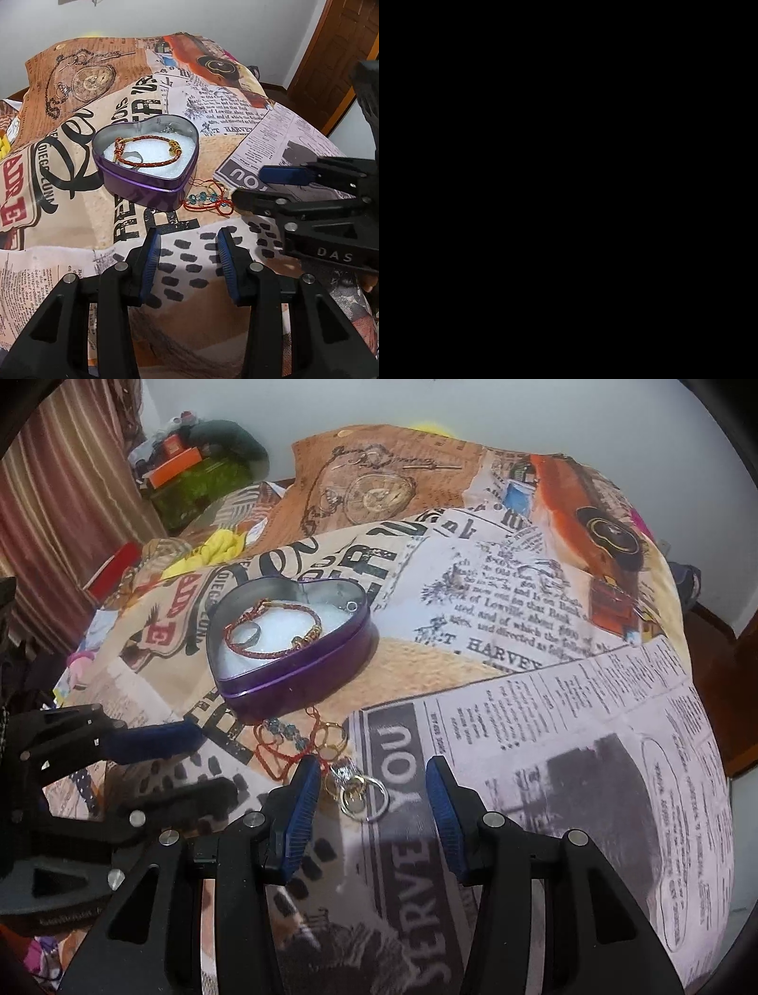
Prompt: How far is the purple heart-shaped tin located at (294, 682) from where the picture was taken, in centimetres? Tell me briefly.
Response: Somewhere near 14.2 cm.

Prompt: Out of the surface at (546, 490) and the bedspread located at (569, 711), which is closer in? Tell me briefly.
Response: Looks like the bedspread located at (569, 711).

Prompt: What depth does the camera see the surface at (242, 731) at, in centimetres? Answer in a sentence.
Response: It's roughly 14.8 cm from the lens.

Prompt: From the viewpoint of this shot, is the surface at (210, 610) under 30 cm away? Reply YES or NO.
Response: YES

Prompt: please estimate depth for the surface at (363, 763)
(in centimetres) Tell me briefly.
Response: 13.6 cm from the camera.

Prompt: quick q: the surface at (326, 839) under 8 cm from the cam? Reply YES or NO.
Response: NO

